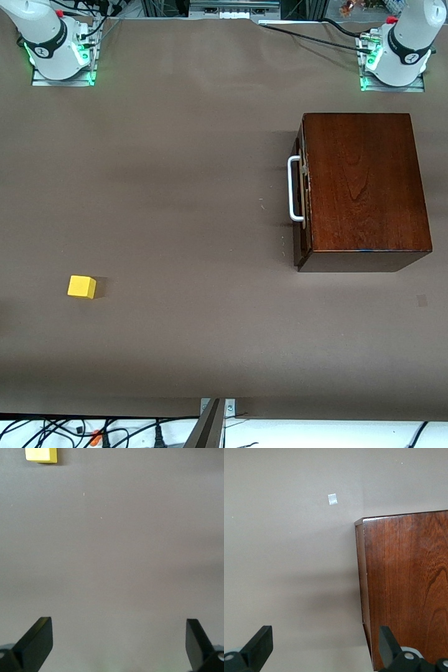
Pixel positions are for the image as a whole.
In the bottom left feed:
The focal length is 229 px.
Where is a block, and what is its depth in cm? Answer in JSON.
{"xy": [41, 448], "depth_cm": 46.0}
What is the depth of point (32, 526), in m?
0.55
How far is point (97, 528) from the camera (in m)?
0.55
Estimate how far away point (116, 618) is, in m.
0.61
